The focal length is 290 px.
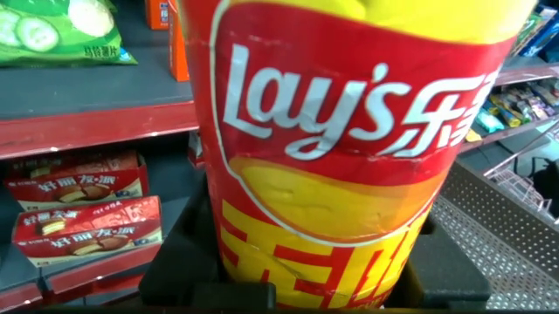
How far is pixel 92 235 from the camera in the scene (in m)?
0.55

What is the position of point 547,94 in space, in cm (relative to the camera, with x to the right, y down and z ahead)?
(160.5, -35.1, 168.1)

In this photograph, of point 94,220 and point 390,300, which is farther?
point 94,220

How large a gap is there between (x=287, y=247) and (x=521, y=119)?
1.81 meters

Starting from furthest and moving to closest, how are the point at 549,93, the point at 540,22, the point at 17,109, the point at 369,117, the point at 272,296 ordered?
the point at 549,93
the point at 540,22
the point at 17,109
the point at 272,296
the point at 369,117

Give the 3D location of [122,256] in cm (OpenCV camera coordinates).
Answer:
(-32.1, 21.7, 61.3)

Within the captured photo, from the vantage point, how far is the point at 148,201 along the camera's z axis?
0.59 metres

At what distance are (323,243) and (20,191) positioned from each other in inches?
28.80

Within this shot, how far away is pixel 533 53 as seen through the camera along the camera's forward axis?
35.76 inches

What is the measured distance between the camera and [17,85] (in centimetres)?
32.2

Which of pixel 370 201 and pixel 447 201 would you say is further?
pixel 447 201

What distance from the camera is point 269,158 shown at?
54 millimetres

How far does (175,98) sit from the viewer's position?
1.245 feet

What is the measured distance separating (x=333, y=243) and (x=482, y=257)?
578 millimetres

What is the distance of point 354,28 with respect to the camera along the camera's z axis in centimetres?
4.1

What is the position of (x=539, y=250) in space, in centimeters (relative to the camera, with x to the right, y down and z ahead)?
(46.0, 16.7, 49.5)

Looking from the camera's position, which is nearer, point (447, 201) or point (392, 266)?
point (392, 266)

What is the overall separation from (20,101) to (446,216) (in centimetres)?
66.1

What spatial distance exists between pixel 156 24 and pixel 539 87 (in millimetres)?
2133

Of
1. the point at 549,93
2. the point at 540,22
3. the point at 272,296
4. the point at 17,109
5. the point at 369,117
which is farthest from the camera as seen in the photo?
the point at 549,93

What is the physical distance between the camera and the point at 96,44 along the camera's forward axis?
0.35 m

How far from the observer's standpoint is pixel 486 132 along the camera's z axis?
1.27m
